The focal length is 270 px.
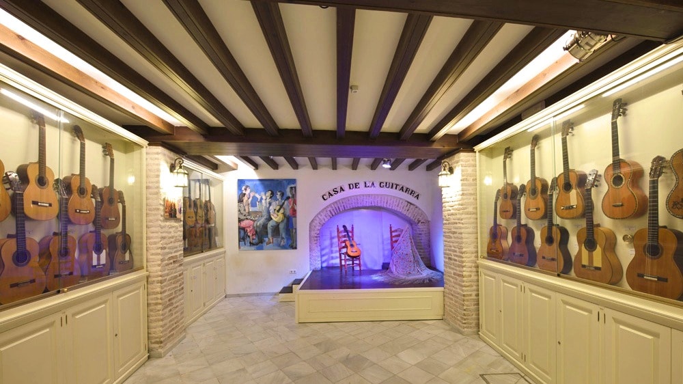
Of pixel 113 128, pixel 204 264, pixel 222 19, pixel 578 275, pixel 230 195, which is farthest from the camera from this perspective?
pixel 230 195

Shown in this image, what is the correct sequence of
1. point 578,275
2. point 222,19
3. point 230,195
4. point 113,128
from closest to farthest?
point 222,19
point 578,275
point 113,128
point 230,195

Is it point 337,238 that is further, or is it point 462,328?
point 337,238

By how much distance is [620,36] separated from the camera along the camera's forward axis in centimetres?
161

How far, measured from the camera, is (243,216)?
6.60 metres

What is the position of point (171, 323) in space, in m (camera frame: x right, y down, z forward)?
(-2.42, 1.87, 3.82)

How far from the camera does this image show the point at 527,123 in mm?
3047

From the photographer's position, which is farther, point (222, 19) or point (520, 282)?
point (520, 282)

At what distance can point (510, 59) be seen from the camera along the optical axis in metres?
2.13

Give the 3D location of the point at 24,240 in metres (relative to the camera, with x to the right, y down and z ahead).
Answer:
(-2.51, 0.39, 2.13)

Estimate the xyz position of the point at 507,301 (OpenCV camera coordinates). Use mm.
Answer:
(2120, 1397, 3424)

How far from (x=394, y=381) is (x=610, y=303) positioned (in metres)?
2.20

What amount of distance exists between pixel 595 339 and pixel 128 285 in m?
4.81

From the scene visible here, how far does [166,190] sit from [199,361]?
7.70ft

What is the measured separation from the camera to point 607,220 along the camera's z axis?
228 centimetres

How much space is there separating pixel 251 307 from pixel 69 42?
523 cm

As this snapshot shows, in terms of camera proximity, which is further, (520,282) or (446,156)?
(446,156)

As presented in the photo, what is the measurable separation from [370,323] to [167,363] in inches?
119

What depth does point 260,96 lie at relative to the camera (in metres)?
2.93

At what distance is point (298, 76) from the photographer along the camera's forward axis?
2.52 m

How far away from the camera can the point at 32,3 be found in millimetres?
1507

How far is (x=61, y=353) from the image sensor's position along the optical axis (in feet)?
7.66

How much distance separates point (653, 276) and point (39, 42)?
4741mm
